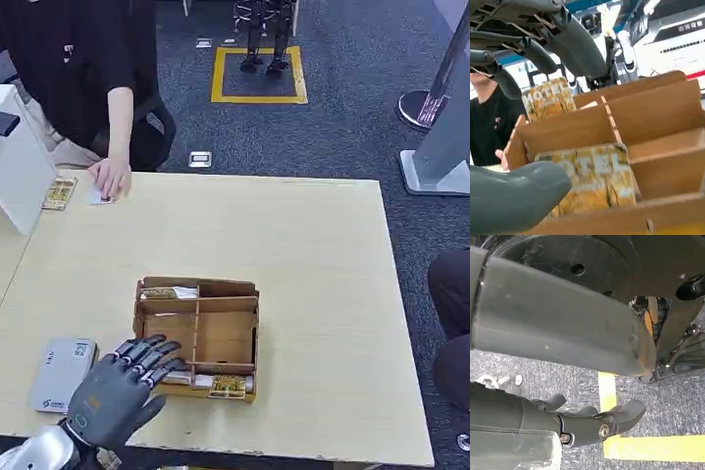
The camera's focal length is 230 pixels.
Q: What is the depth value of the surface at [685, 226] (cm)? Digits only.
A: 13.3
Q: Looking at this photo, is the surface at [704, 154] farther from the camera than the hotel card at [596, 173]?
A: Yes.
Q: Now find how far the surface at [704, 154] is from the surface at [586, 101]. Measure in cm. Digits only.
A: 14.7
